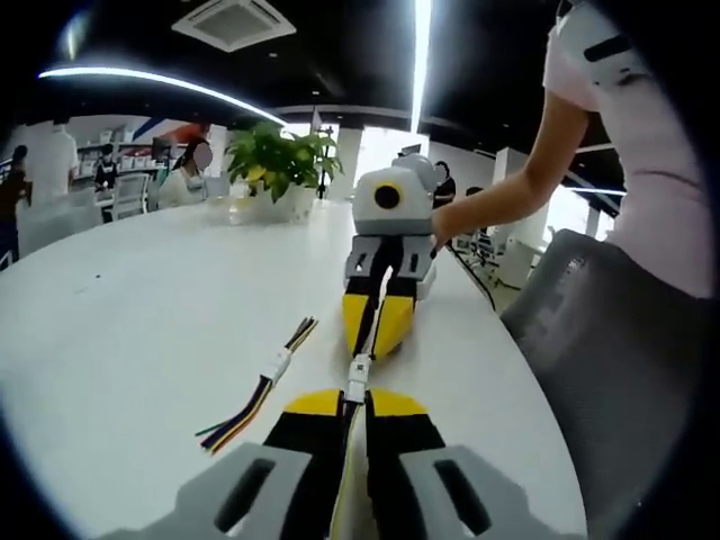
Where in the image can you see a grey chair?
(608, 360)

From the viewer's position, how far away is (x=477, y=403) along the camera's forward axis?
15.2 centimetres

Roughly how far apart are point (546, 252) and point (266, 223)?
27.22 inches

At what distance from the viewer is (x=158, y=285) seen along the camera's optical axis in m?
0.23

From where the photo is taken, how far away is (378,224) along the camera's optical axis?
0.23 metres

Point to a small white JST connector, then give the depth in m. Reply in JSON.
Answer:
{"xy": [357, 377], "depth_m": 0.134}

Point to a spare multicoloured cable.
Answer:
(264, 383)

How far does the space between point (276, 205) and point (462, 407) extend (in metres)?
0.68

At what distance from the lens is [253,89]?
3075 mm

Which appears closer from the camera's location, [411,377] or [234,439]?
[234,439]

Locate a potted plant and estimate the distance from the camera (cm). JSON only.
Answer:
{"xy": [281, 163], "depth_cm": 59.1}

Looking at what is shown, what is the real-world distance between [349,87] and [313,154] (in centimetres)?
387.6

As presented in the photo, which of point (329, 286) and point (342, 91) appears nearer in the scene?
point (329, 286)

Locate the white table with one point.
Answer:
(135,315)

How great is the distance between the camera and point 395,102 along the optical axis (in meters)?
3.48

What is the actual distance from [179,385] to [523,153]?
215.28 inches

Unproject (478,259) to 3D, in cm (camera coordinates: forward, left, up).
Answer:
(346.1, -194.6, 33.1)

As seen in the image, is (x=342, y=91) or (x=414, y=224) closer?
(x=414, y=224)

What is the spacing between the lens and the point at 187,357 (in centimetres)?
14.5

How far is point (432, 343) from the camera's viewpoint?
225 millimetres

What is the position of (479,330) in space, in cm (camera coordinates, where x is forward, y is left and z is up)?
(26.4, -15.2, -6.3)

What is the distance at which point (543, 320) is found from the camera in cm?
23.3
